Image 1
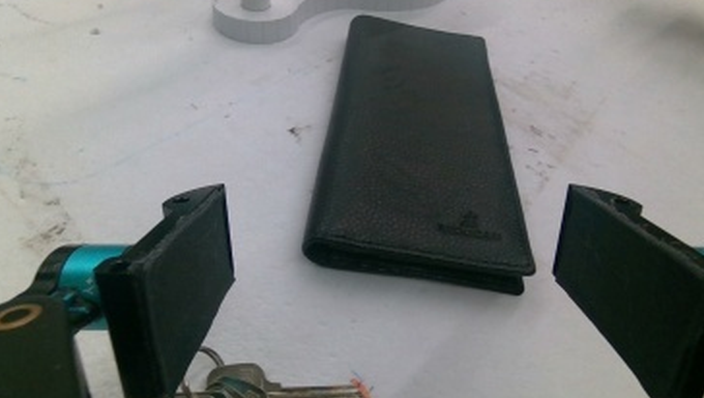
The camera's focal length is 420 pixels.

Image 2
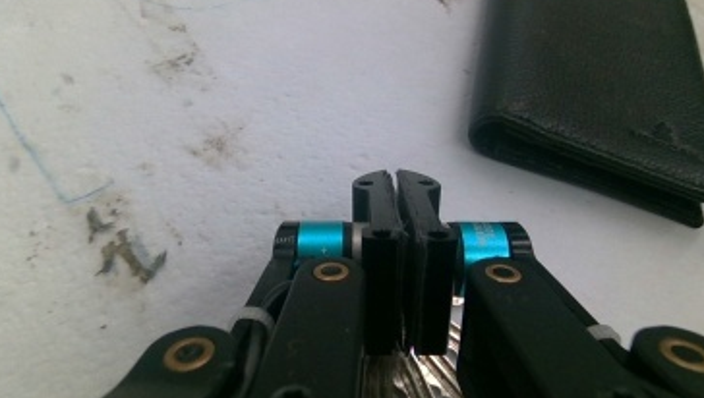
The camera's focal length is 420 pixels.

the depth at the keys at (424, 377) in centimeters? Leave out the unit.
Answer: 9.4
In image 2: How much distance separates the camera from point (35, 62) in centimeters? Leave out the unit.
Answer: 13.8
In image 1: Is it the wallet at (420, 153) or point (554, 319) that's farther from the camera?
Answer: wallet at (420, 153)
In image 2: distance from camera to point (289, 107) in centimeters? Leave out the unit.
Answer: 14.8
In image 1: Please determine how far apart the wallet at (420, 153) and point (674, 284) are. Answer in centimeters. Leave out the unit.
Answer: 14.0
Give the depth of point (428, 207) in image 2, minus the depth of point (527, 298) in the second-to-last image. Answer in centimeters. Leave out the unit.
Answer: -8.8
